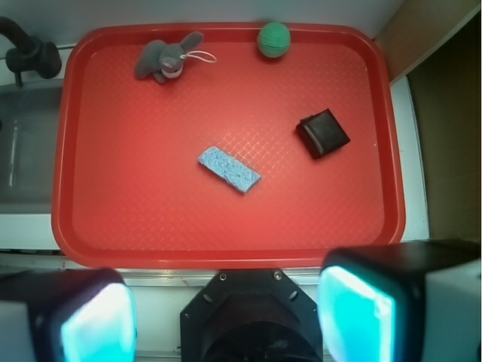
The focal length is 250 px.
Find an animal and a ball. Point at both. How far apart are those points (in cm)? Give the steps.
Animal: at (168, 57), depth ≈ 28.4 cm
Ball: at (273, 38), depth ≈ 30.5 cm
Difference in the image plane ≈ 13.2 cm
Depth difference = 30.5 - 28.4 = 2.1 cm
Distance = sqrt(difference in the image plane^2 + depth difference^2) = sqrt(13.2^2 + 2.1^2) = 13.4 cm
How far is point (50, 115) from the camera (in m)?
0.318
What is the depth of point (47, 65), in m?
0.310
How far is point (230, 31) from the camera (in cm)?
32.3
